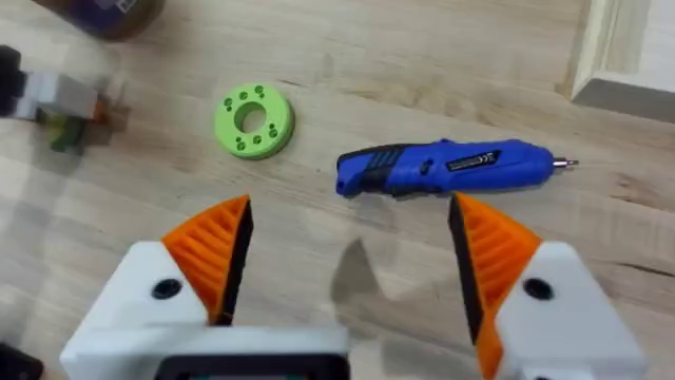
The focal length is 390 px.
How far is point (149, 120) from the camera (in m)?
0.474
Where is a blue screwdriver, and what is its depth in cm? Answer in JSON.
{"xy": [444, 167], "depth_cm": 36.0}
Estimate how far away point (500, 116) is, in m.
0.404
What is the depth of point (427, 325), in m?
0.368
